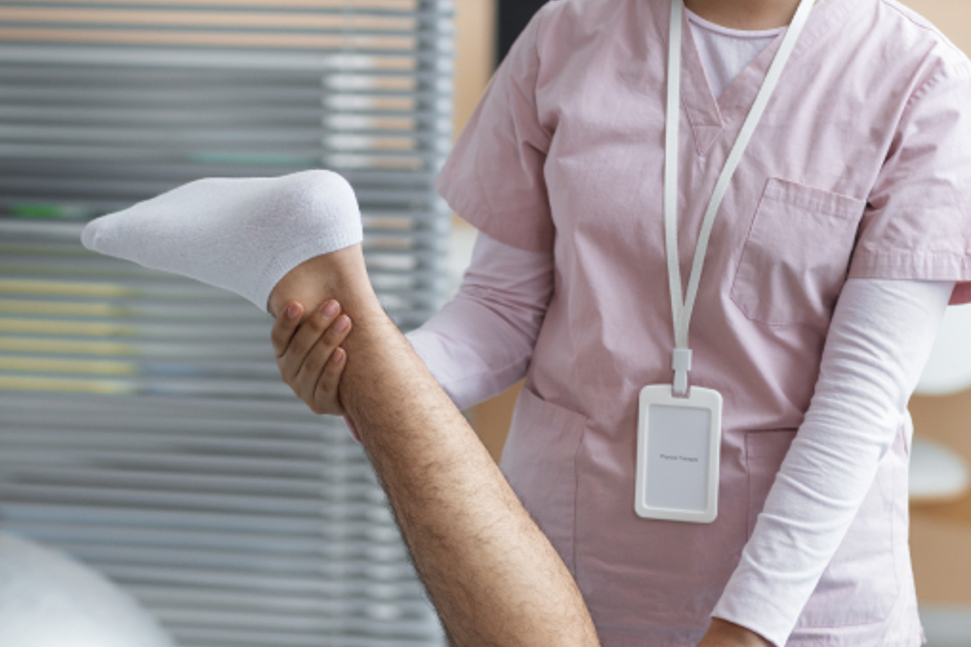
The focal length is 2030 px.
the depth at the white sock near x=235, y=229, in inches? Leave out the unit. 78.6
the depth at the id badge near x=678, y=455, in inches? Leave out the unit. 77.8
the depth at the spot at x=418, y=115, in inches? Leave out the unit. 116.4
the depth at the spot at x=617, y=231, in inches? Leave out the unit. 78.0
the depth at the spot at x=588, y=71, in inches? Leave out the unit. 79.7
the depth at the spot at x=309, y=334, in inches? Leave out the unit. 78.5
